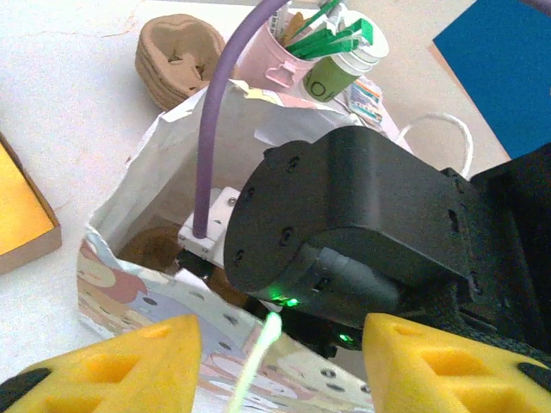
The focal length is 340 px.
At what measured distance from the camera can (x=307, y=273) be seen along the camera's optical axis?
101mm

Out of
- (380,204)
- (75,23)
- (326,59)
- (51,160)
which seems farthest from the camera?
(326,59)

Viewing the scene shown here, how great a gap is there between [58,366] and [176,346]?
0.074 feet

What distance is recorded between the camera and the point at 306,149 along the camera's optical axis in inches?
4.56

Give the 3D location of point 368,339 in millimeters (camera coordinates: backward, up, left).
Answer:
(-90, -36, -25)

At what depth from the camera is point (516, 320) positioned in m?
0.11

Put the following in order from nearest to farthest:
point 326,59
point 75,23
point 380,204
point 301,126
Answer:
point 380,204 → point 301,126 → point 75,23 → point 326,59

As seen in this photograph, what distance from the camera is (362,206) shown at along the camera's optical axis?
89 millimetres

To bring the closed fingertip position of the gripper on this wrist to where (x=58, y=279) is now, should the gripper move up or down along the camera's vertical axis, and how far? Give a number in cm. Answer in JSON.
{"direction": "down", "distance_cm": 3.4}

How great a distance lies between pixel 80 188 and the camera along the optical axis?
1.170 feet

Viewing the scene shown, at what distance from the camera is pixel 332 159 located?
102 mm

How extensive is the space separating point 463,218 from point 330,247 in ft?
0.18

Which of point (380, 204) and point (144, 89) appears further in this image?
point (144, 89)

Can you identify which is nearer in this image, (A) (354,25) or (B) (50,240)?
(B) (50,240)

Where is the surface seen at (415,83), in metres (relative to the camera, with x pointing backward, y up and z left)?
(-0.736, 0.269, -0.305)

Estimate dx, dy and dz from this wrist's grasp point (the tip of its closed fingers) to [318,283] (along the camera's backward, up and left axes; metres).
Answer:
(-0.010, 0.011, -0.011)

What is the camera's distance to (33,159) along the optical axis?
1.132 feet

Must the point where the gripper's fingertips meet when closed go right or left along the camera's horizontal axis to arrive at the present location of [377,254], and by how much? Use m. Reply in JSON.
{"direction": "right", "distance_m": 0.027}

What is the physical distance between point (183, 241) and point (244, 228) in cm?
7.5

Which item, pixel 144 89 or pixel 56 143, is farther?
pixel 144 89

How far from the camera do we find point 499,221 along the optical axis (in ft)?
0.45

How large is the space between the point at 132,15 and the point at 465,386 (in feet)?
1.89

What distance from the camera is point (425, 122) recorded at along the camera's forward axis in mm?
746

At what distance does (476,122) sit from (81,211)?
2.328 ft

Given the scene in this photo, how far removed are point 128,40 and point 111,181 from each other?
0.22 metres

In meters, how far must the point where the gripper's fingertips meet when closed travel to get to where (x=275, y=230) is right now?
0.03

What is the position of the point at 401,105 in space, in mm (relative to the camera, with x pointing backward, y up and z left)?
(-773, 231, -288)
